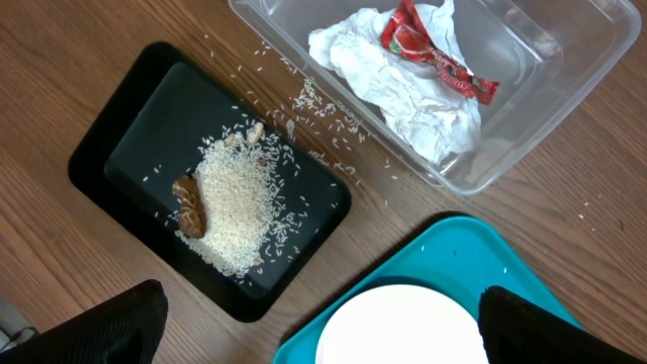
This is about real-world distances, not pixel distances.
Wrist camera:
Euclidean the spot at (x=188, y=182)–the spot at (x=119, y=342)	12.4 in.
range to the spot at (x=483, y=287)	14.0 in.
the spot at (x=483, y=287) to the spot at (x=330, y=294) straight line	6.6 in.
